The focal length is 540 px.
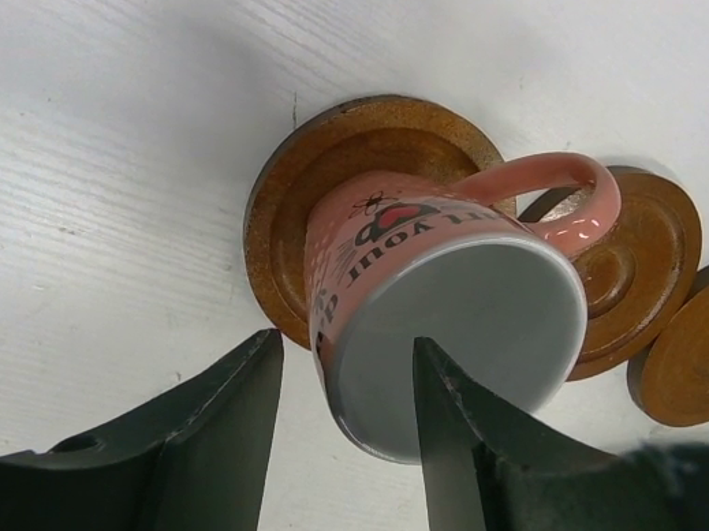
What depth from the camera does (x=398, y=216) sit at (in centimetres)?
13.0

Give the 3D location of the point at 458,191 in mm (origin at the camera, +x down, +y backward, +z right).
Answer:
(-24, -173, 33)

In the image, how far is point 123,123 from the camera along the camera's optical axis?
17.6cm

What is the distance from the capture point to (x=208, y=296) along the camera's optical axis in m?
0.211

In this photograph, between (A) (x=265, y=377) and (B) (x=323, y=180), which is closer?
(A) (x=265, y=377)

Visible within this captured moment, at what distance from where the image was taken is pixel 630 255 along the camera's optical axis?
0.247 metres

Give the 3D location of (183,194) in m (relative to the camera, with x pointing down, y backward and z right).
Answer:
(-0.025, -0.191, -0.060)

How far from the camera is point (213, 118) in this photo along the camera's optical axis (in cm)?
18.2

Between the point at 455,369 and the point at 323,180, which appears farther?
the point at 323,180

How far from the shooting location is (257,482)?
0.121 metres

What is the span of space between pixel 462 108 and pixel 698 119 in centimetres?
11.3

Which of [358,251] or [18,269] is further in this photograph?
[18,269]

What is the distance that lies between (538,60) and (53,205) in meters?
0.180

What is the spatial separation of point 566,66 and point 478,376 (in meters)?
0.129

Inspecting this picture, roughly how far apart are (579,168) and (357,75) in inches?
3.20

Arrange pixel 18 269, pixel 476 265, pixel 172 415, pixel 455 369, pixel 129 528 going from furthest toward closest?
1. pixel 18 269
2. pixel 476 265
3. pixel 455 369
4. pixel 172 415
5. pixel 129 528

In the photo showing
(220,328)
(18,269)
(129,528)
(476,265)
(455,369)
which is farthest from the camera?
(220,328)

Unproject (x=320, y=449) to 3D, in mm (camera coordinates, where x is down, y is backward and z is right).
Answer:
(91, -263, -17)

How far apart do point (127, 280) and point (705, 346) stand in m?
0.296

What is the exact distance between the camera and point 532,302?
0.137 metres

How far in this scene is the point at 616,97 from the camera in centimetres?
21.6

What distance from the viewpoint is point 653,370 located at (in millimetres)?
284
